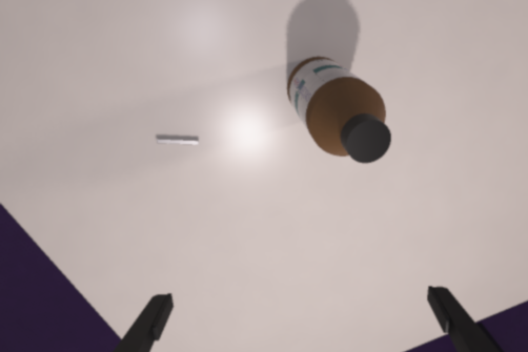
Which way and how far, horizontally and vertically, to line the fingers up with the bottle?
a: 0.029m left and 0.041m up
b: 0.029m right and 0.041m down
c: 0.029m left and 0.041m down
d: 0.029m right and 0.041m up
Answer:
d
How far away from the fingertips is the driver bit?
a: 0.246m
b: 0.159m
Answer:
a
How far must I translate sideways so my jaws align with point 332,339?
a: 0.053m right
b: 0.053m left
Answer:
a
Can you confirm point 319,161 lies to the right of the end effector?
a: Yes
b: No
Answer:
a
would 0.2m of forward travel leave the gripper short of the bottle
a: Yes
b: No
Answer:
b
